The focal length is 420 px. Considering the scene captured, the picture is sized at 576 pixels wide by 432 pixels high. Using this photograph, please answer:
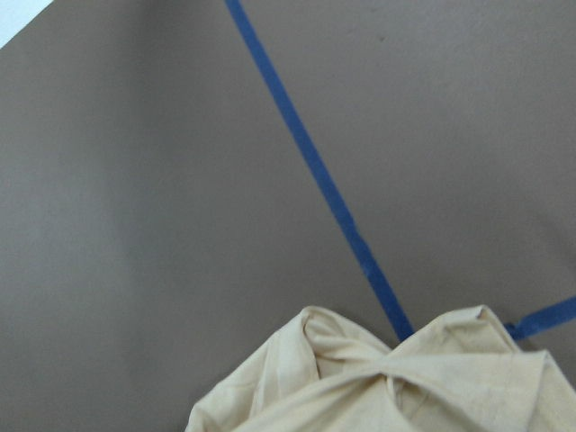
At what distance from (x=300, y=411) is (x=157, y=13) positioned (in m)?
0.309

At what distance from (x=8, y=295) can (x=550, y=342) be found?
0.401 meters

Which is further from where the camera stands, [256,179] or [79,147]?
[79,147]

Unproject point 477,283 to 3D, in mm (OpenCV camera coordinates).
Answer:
(101, 37, 224)

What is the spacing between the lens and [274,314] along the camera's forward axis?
10.48 inches

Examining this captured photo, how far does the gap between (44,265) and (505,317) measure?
0.341m

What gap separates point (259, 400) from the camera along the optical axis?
255mm

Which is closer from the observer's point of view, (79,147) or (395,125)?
(395,125)

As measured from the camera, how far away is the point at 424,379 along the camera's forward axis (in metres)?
0.215

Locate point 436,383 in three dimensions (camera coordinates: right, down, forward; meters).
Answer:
(0.075, 0.086, 0.212)

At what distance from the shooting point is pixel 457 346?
0.715 ft

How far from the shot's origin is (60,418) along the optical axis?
32.0 centimetres

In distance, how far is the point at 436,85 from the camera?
9.66 inches

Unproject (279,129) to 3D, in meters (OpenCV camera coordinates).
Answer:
(-0.007, -0.058, 0.280)

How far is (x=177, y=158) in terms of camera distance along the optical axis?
0.308 m

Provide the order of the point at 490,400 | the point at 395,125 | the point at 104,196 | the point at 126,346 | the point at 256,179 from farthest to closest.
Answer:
the point at 104,196, the point at 126,346, the point at 256,179, the point at 395,125, the point at 490,400

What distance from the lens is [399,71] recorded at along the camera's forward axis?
0.254m

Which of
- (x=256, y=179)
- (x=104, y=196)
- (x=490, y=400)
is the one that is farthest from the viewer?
(x=104, y=196)

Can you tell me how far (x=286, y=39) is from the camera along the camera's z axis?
0.286 m

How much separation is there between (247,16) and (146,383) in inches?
10.72

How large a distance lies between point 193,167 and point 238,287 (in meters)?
0.093

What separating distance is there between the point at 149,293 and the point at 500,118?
0.256 metres

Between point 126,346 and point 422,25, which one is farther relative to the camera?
point 126,346
